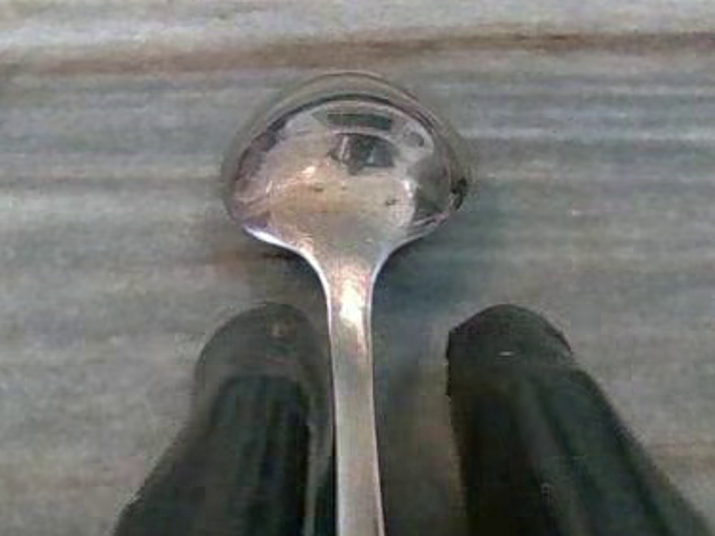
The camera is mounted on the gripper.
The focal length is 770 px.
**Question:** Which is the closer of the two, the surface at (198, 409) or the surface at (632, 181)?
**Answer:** the surface at (198, 409)

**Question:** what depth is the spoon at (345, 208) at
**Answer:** 11.9 cm

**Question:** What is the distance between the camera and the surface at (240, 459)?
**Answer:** 6.7 cm

